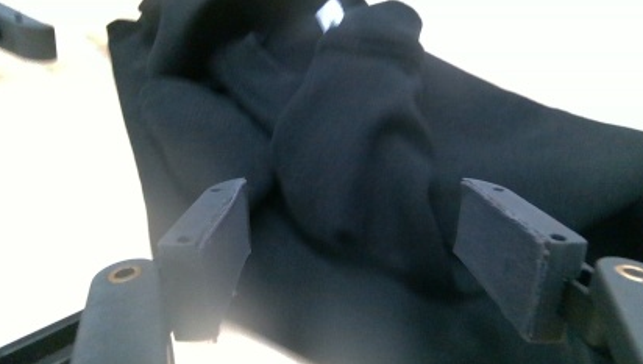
how far away is the garment near (x=351, y=150) from the camera in this shot
Measure in mm. Roughly is fine. Tell me briefly.
Answer:
The depth is 126 mm.
What distance is the spot at (x=345, y=67) from the camera at? Measure in mm. Roughly is fine. Tell me briefly.
Answer:
Around 149 mm.
Verify: the spot at (x=450, y=133) has smaller depth from the camera than the spot at (x=448, y=238). Return a boolean.
Answer:
False
Estimate how far from the lens the spot at (x=259, y=28) is. Measure in mm. Roughly is fine. Tell me briefly.
Answer:
It's about 197 mm away.
How far from the garment near (x=351, y=150) is the spot at (x=450, y=133)? Measure in mm. Roughly is fine. Tell me briefly.
Answer:
My estimate is 64 mm.
